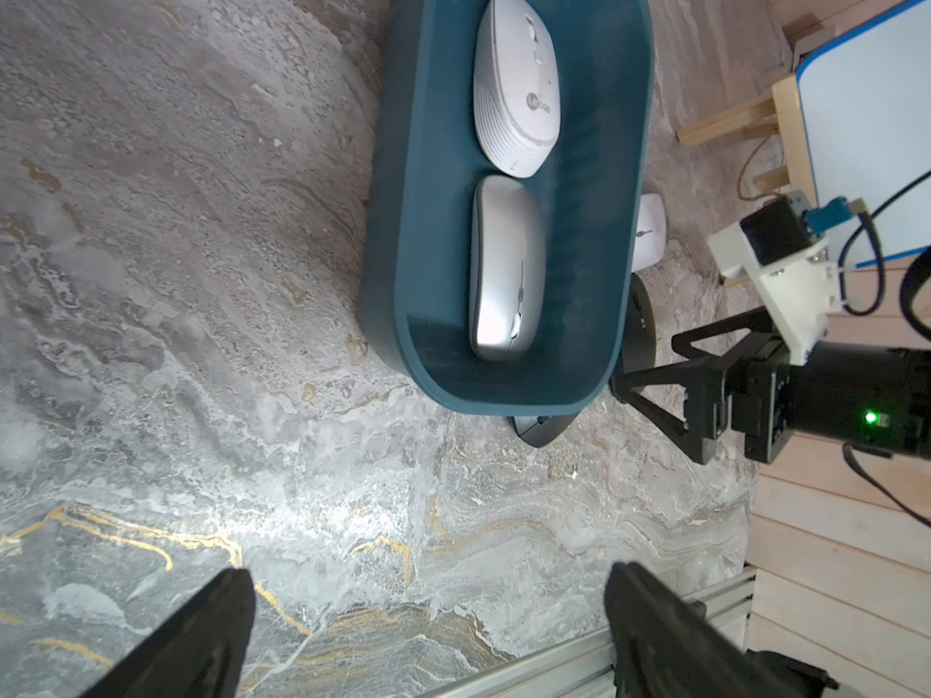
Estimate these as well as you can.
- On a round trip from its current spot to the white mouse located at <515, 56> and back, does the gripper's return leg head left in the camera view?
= yes
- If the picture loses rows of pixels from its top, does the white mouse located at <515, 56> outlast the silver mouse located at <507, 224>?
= no
